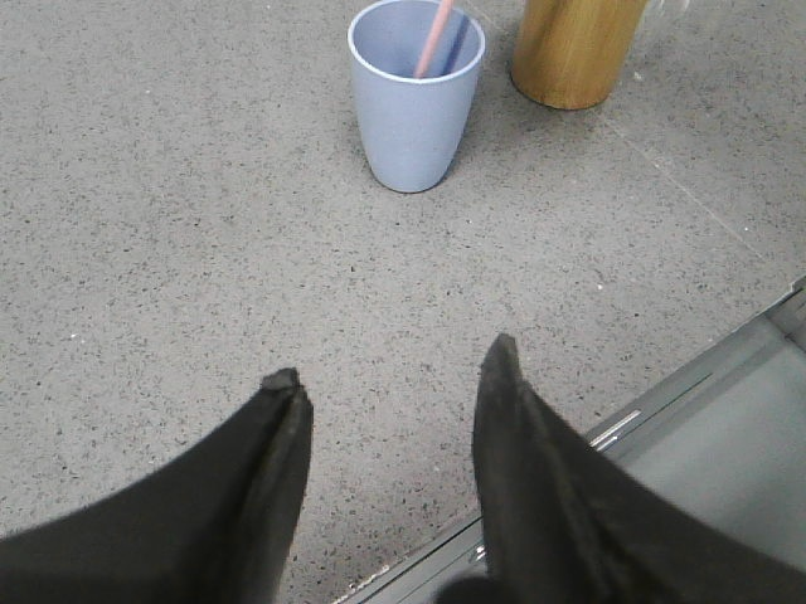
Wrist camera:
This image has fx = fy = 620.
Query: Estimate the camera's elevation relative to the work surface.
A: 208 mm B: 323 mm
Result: B
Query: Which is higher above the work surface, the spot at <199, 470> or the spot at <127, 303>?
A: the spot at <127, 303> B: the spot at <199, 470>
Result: B
